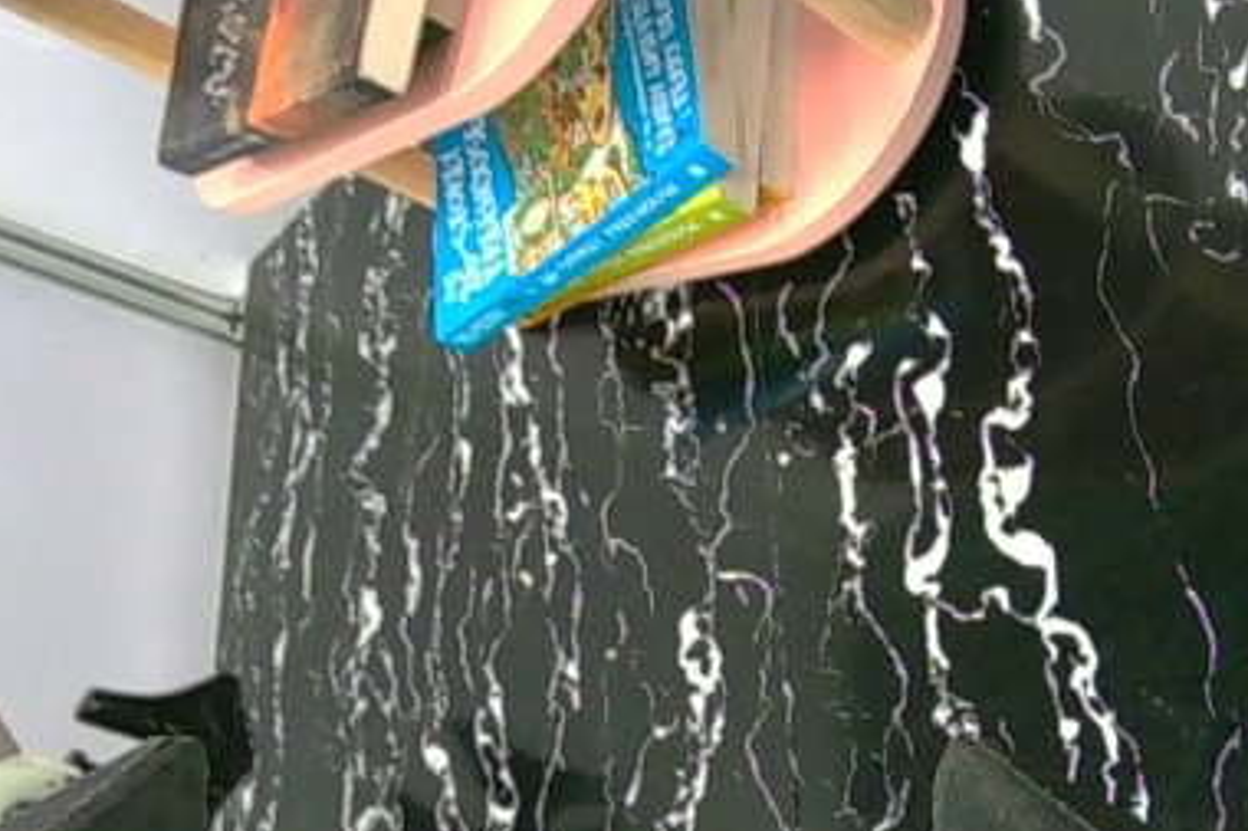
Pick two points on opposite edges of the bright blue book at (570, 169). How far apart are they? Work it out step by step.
Actual size ~ 20.8 cm
Opposite edges: (434, 310), (727, 8)
Size in the image = sqrt((727 - 434)**2 + (310 - 8)**2) = 421 px
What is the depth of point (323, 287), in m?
1.029
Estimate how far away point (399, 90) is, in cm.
47.4
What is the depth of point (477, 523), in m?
0.775
